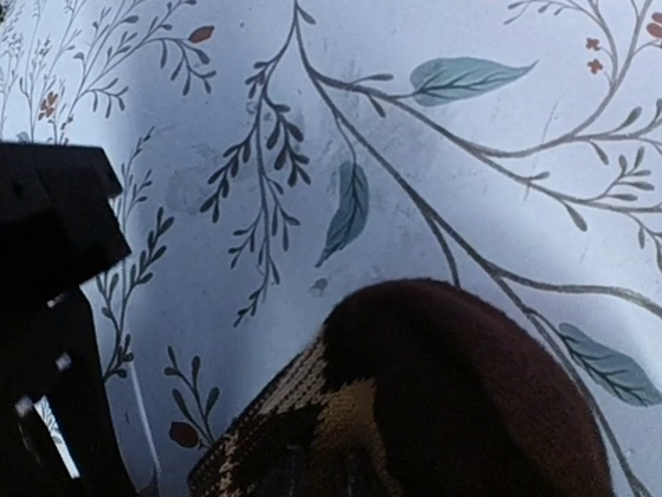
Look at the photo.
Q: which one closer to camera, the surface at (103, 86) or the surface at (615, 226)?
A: The surface at (615, 226).
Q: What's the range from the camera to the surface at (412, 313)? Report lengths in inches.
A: 3.9in.
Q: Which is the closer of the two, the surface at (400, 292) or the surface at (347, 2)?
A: The surface at (400, 292).
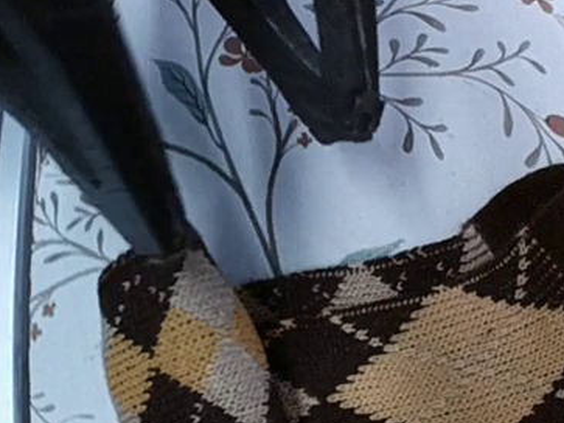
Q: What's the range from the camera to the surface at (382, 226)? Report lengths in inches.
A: 5.1in.
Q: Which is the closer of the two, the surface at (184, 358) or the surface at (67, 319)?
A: The surface at (184, 358).
